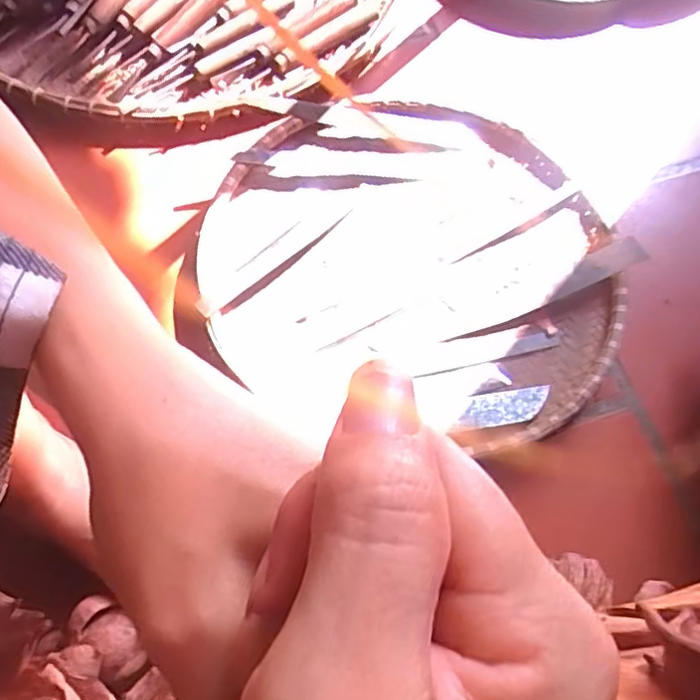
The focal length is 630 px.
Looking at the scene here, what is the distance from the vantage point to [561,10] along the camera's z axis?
1.992ft

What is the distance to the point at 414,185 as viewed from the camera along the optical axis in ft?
1.815

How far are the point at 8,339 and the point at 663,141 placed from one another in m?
0.885

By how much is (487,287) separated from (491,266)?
0.063ft

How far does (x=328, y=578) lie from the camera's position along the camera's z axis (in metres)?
0.087

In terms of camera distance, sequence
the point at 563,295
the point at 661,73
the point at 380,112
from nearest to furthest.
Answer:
the point at 563,295 < the point at 380,112 < the point at 661,73

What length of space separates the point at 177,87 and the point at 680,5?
19.28 inches

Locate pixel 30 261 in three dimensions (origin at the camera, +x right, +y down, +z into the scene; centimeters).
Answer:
(-8.4, -2.4, 16.6)

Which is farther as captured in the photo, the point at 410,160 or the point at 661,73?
the point at 661,73

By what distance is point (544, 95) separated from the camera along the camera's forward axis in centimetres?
74.0

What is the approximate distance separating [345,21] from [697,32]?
1.238 feet

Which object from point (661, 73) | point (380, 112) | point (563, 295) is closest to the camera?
point (563, 295)

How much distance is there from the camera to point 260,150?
528 mm

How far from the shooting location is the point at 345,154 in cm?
56.1

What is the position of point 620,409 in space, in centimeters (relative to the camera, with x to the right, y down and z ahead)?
(20.7, 4.5, 48.1)

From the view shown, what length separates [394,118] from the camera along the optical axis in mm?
557

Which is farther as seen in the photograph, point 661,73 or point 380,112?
point 661,73

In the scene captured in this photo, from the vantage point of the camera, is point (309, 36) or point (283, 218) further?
point (309, 36)

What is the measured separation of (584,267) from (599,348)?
0.228ft

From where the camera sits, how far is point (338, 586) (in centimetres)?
8.6

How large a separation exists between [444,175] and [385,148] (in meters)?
0.059

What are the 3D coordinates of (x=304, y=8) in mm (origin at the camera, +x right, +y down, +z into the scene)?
(-43, -321, 592)

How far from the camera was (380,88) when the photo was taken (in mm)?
578
